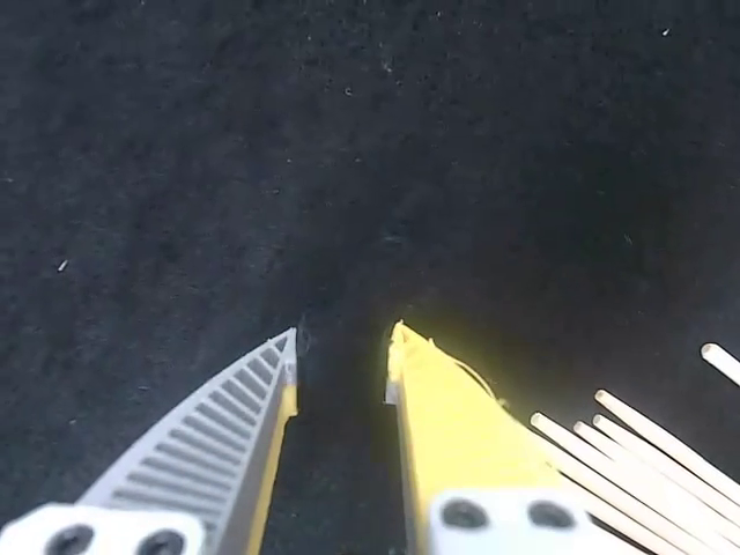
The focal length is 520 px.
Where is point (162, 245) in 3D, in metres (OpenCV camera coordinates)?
(-0.055, -0.007, 0.149)

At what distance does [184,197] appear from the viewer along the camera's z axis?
0.149 m

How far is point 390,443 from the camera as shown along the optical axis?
157 millimetres

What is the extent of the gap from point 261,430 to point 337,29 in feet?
0.371

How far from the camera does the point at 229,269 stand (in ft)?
0.496

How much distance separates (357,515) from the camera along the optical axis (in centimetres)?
15.7

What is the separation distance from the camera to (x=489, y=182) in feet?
0.515

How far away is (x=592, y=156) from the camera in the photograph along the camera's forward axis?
0.523ft

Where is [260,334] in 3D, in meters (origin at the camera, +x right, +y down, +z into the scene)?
(-0.028, 0.019, 0.153)

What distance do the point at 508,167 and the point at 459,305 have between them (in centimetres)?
4.4

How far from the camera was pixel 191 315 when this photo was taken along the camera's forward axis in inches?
5.93

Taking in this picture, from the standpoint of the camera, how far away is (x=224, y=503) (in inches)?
3.10

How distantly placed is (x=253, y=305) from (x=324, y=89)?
66 mm

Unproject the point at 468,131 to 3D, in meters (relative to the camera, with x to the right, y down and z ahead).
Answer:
(0.033, -0.041, 0.156)

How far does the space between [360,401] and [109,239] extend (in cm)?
8.5

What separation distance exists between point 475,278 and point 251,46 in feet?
0.305

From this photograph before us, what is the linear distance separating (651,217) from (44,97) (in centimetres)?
18.0

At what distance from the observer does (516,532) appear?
71mm
